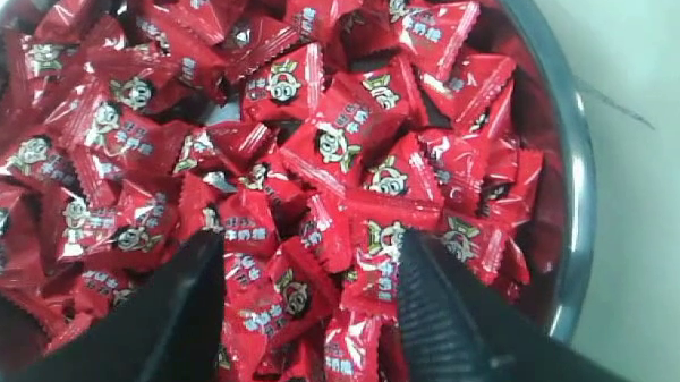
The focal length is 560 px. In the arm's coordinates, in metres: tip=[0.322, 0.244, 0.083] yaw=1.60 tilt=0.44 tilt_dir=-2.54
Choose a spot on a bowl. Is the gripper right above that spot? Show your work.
Bowl: at (1, 339)
Where the gripper would land: (355, 223)
Error right in the picture ≈ -0.135 m
Error up in the picture ≈ -0.051 m
Picture right, in the arm's axes = (cos(yaw), sin(yaw)) = (cos(1.60), sin(1.60)) = (-0.029, 1.000)
Picture up, in the arm's axes = (-sin(yaw), cos(yaw)) = (-1.000, -0.029)
Move = error right * picture right + error up * picture up = -0.135 * (-0.029, 1.000) + (-0.051) * (-1.000, -0.029) = (0.055, -0.134) m
Goal = tip + move = (0.322, 0.244) + (0.055, -0.134) = (0.377, 0.110) m
Length of the move = sqrt(0.055^2 + (-0.134)^2) = 0.145 m
Lined up (within 0.02 m)? 0.145 >= 0.02, so no
